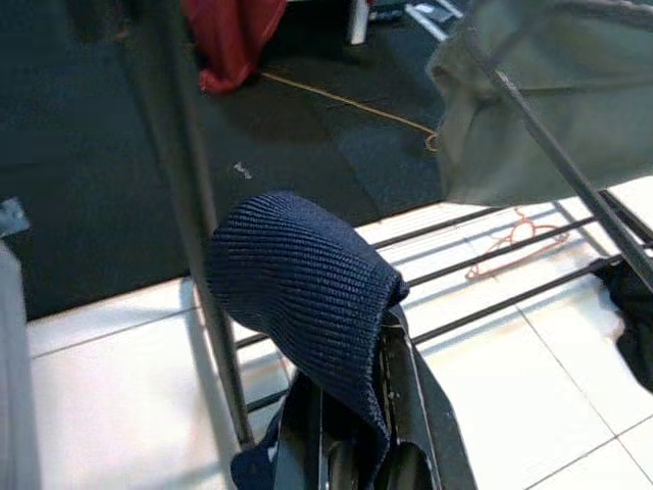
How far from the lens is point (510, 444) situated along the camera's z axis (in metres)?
0.79

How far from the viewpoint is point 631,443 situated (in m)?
0.82

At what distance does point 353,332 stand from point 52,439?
88.5 centimetres

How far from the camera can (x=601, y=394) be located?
87.6 cm

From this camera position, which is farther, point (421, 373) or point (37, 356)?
point (37, 356)

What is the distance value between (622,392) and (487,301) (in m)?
0.33

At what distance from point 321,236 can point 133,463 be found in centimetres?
82.0

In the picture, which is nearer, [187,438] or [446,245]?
[187,438]

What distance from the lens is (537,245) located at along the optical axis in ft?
3.57

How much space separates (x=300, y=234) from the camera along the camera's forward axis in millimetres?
78

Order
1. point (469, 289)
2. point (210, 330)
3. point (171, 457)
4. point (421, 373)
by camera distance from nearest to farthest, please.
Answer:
point (421, 373), point (210, 330), point (171, 457), point (469, 289)

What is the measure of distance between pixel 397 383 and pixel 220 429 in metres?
0.79

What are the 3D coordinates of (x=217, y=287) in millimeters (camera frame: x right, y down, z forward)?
(-23, 9, 85)

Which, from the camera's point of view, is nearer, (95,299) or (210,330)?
(210,330)

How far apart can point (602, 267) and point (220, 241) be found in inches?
45.85

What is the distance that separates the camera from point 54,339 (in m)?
0.81

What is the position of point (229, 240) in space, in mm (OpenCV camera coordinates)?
(-20, -1, 82)

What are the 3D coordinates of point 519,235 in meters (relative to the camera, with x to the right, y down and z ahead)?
(0.500, -0.025, 1.091)

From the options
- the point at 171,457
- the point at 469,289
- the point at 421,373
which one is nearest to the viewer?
the point at 421,373

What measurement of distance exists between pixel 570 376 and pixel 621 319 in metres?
0.23

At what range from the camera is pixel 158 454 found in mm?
728

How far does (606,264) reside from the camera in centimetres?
92.8

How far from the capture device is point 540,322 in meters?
0.96
